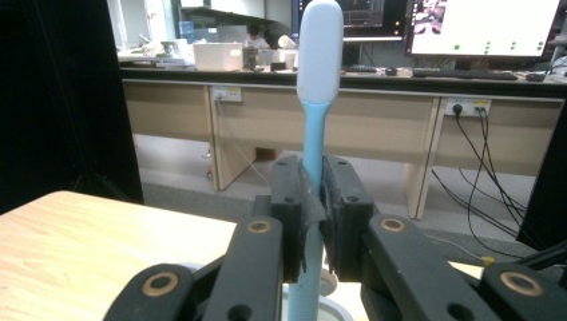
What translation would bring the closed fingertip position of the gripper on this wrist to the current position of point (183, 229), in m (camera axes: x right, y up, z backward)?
(-0.163, -0.101, -0.339)

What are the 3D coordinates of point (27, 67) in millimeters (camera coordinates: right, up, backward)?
(-1033, 375, -1166)

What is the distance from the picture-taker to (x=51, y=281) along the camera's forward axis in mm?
354

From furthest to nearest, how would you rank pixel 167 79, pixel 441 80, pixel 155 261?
pixel 167 79 > pixel 441 80 > pixel 155 261

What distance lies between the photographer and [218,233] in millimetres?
442

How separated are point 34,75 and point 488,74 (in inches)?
76.32

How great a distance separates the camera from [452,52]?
4.635ft

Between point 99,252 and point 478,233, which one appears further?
point 478,233

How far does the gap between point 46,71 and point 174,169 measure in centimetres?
110.1

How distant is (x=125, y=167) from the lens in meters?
1.386

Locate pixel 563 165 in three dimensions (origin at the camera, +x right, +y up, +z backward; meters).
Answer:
(0.901, -0.015, -0.929)

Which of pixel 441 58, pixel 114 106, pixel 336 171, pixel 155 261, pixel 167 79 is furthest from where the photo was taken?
pixel 441 58

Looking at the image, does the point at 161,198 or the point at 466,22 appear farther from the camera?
the point at 161,198

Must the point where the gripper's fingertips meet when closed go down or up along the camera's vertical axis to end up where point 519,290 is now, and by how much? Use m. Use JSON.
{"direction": "down", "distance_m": 0.017}

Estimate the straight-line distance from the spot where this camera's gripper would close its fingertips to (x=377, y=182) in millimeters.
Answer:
1957

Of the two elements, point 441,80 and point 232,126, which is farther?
point 232,126

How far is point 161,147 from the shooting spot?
2604 millimetres

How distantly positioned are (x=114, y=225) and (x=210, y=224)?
0.153m

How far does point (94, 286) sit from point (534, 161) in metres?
1.598

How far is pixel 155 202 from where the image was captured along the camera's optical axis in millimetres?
1763

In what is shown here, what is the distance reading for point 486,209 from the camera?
164.3 centimetres

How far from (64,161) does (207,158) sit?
1.090 meters

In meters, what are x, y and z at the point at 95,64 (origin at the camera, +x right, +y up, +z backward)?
(-0.780, 0.397, -1.199)

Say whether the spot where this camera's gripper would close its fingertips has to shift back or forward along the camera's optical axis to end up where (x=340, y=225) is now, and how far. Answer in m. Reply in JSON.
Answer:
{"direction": "back", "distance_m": 0.035}

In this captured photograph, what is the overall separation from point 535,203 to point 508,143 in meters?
0.302

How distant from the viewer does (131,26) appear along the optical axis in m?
3.939

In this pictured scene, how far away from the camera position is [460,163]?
1.348 m
